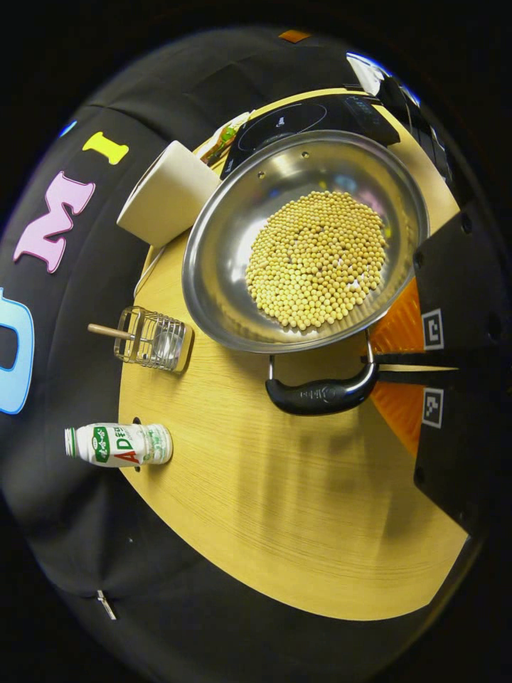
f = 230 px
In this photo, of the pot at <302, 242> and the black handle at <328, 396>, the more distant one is the pot.
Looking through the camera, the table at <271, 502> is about 19.2 cm away.
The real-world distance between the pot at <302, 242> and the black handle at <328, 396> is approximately 19.4 cm.
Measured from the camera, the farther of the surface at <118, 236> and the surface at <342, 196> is the surface at <118, 236>.
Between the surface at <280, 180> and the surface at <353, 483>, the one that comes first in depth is the surface at <353, 483>.
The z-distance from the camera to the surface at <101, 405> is 46.8 cm.
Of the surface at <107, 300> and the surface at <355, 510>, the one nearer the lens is the surface at <355, 510>.
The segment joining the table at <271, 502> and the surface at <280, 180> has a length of 39.9 cm.
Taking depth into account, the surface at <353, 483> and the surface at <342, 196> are 31.0 cm apart.
